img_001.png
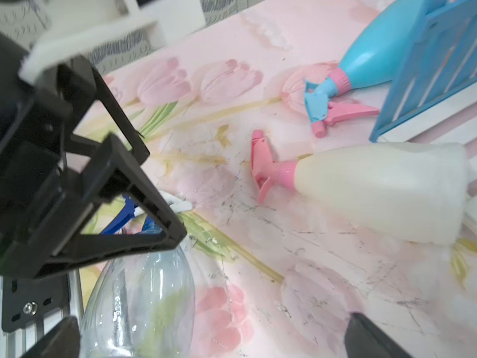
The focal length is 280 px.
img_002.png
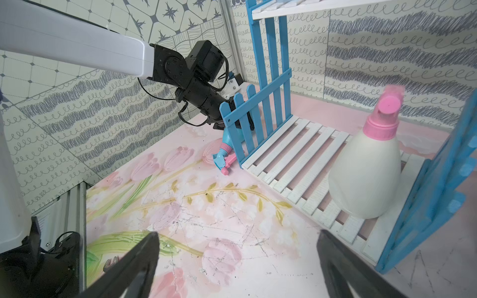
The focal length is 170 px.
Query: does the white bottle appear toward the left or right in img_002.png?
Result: right
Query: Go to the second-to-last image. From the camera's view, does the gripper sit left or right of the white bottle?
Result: left
